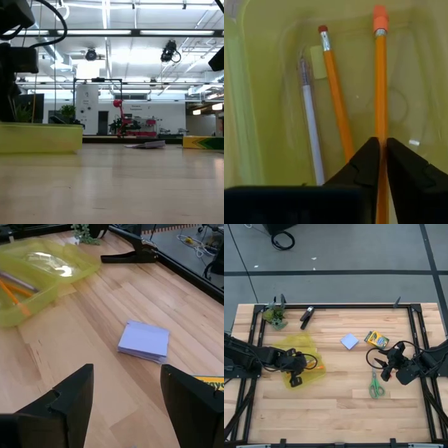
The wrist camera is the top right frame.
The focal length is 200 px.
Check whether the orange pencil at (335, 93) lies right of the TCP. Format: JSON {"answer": false}
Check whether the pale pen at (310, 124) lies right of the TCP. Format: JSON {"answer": false}
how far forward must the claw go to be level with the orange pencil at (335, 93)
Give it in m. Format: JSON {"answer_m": 0.038}
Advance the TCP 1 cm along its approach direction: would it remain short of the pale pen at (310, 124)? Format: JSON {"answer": true}
